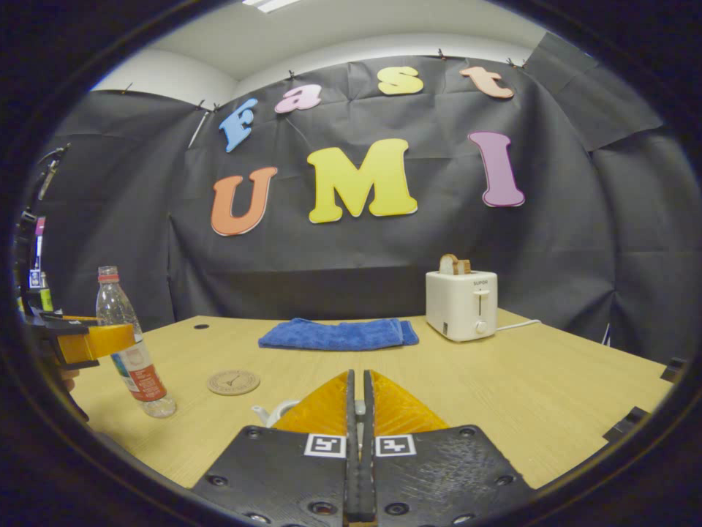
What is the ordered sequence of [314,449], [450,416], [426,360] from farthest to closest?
[426,360] → [450,416] → [314,449]

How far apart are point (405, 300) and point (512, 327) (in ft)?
1.152

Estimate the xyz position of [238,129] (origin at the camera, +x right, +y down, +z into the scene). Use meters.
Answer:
(-0.535, -0.743, 0.896)

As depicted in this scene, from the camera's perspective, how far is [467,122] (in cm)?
65.7

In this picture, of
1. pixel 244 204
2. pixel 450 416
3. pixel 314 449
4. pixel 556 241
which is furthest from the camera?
pixel 244 204

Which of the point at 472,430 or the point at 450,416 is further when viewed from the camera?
the point at 450,416

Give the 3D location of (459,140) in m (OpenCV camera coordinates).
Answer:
(0.365, -0.493, 0.670)

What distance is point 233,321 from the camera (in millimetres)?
769

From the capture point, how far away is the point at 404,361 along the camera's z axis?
1.332 feet

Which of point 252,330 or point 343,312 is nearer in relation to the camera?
point 252,330

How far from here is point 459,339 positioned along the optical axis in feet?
1.515

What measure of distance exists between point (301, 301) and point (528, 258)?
30.98 inches

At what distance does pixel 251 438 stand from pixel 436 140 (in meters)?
0.904

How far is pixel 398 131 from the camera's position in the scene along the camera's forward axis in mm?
733

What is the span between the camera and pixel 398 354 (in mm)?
447

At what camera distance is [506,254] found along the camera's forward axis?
0.651 meters

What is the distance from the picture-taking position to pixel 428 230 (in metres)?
0.705

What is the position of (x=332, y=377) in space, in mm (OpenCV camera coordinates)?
(-32, 213, 359)

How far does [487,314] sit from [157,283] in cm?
119.8

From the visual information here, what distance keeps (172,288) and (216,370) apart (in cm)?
75.6

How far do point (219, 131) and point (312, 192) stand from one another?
2.375ft

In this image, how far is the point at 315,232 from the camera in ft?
2.630

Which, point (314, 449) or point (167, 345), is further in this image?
point (167, 345)
